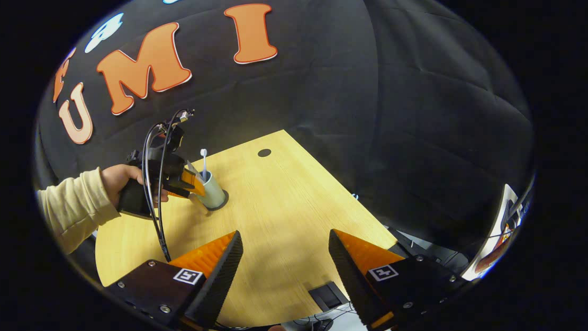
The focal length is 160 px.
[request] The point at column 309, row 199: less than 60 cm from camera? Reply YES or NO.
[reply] YES.
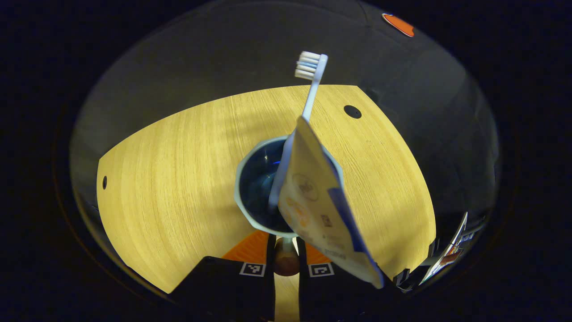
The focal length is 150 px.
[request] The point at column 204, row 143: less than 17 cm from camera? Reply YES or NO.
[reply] NO.
